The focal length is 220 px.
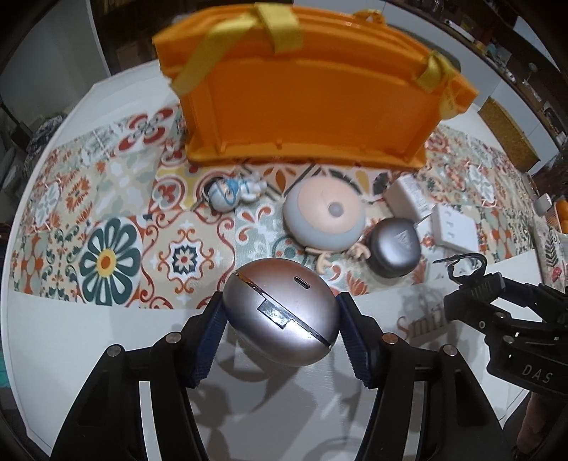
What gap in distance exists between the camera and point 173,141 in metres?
0.227

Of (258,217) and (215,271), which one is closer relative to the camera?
(215,271)

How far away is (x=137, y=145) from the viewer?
0.224 m

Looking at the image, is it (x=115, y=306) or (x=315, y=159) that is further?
(x=315, y=159)

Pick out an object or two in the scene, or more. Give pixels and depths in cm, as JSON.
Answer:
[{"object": "silver egg-shaped case", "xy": [280, 315], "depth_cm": 8.8}]

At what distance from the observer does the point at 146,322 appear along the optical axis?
0.501 ft

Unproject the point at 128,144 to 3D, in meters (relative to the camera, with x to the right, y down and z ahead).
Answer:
(-0.212, -0.135, 0.226)

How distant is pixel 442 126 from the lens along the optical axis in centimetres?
30.9

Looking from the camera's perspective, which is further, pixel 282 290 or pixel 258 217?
pixel 258 217

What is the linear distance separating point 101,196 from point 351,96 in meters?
0.289

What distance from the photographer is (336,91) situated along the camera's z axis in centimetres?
14.5

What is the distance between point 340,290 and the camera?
6.96 inches

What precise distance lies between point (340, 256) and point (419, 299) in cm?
9.5

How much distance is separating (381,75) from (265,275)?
0.170 meters

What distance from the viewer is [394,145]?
0.213 metres

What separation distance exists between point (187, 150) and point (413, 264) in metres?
0.241

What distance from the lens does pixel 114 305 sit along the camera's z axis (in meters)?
0.153

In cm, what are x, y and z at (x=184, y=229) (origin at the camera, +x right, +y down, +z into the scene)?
(-8.9, -1.0, 18.6)
